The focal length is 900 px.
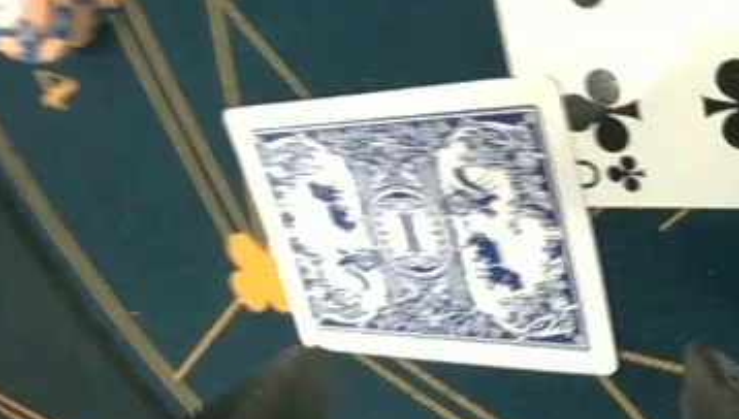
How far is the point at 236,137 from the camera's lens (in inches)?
8.61

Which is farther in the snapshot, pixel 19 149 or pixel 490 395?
pixel 19 149

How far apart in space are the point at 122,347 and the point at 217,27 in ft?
0.417

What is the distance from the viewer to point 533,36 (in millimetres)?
160

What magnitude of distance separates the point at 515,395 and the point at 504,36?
0.267ft

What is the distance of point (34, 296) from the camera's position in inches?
12.50

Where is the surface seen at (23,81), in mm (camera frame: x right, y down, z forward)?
(-93, -35, 265)

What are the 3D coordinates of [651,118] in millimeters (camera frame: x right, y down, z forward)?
(49, -16, 151)

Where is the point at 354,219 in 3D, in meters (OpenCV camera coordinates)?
(-0.003, 0.002, 0.206)

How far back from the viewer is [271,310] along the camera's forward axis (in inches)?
9.45

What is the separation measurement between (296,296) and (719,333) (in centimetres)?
10.9

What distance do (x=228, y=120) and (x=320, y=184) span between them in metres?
0.028

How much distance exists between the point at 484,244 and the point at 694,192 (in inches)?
1.91

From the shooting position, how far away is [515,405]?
0.199m

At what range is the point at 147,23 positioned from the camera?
22.4 centimetres

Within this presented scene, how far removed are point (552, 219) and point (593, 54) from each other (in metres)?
0.035

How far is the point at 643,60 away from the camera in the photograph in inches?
5.83

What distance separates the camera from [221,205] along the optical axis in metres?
0.234

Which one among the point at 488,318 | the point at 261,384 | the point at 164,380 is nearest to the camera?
the point at 261,384

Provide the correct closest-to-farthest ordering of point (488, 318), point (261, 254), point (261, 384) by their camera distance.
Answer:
point (261, 384), point (488, 318), point (261, 254)

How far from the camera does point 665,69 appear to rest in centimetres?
14.6

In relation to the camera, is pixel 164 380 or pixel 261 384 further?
pixel 164 380

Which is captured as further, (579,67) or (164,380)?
(164,380)
